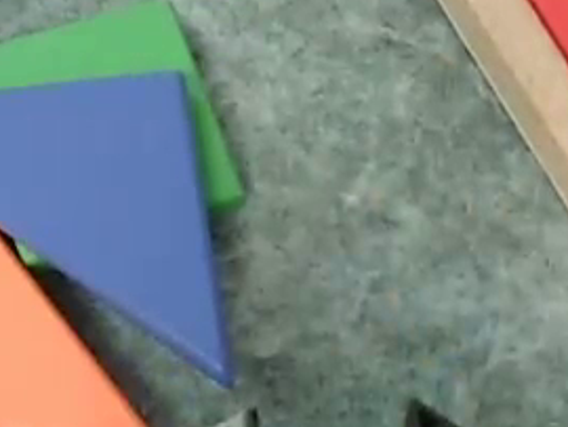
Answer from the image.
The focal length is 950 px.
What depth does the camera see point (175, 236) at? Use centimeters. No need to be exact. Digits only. 13
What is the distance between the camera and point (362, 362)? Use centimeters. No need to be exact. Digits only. 14
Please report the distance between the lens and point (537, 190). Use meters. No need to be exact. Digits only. 0.15
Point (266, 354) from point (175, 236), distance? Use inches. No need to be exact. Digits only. 1
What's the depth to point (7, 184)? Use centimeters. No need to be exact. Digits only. 14
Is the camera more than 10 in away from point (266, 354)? Nope.
